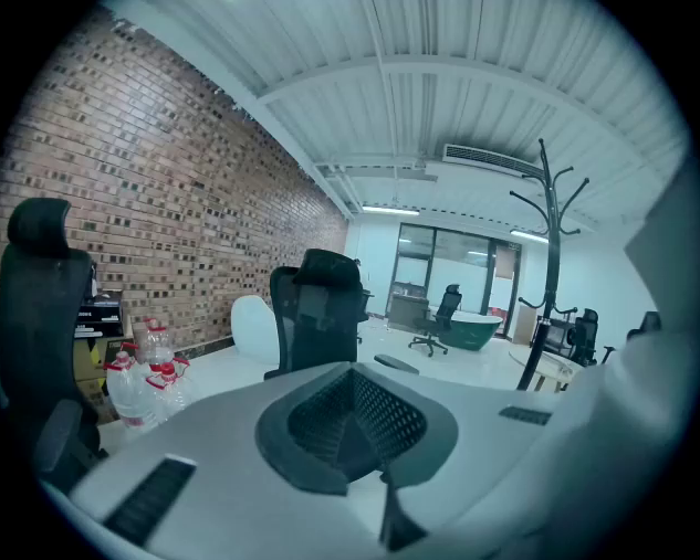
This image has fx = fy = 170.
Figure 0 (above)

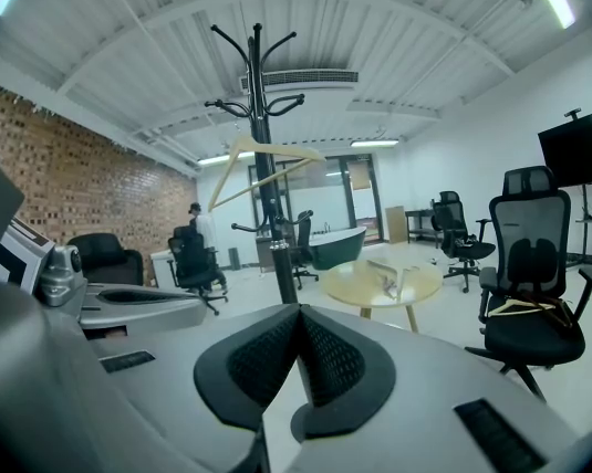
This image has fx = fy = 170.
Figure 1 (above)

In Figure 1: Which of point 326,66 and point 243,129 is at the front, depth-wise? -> Point 326,66 sits closer.
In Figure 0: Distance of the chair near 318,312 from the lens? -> Somewhere near 0.95 metres.
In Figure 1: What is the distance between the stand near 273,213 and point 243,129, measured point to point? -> Looks like 4.22 metres.
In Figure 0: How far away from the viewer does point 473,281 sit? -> I'd say 5.03 metres.
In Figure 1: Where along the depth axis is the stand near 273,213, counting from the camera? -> Close to 0.48 metres.
